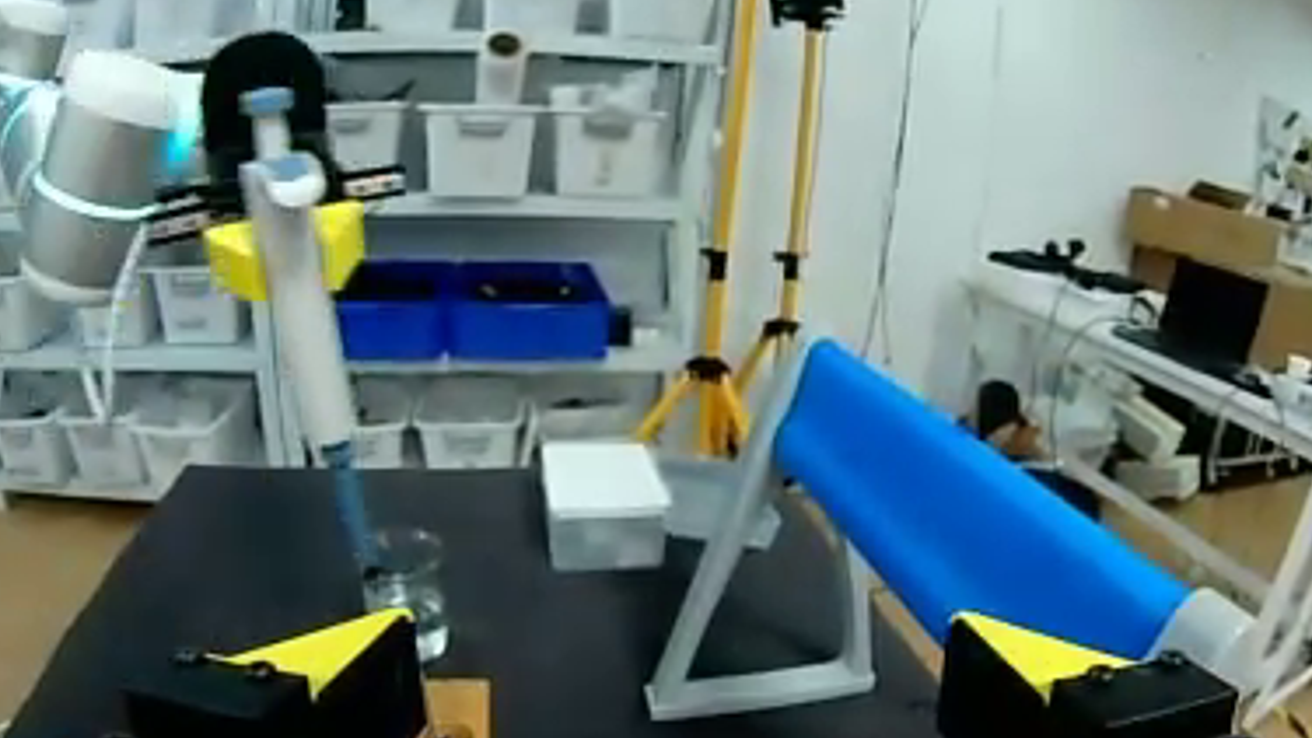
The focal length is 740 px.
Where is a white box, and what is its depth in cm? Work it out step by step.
Pixel: (607, 491)
Endpoints: (548, 508), (670, 502)
Size in the image = √((670 - 548)² + (508 - 502)²) = 122 px
Real size ≈ 10.5 cm
Depth = focal length × real size / size in the image = 740 × 10.5 / 122 = 63.7 cm
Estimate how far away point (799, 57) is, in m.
2.343
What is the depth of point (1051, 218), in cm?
281.6
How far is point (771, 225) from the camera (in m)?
2.490
